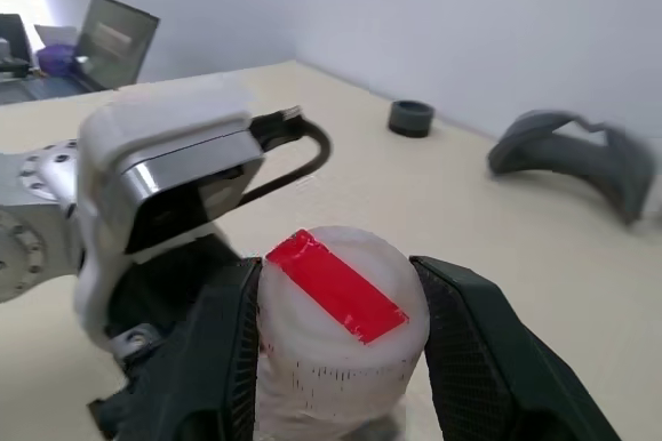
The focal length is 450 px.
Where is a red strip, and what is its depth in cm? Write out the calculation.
Pixel: (368, 314)
Opposite edges: (321, 305), (352, 269)
Apparent size = sqrt((352 - 321)**2 + (305 - 269)**2) = 48 px
Real size ~ 1.0 cm
Depth = focal length * real size / apparent size = 450 * 1.0 / 48 = 9.4 cm
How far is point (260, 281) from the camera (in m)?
0.095
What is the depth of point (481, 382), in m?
0.066
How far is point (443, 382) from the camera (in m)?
0.082
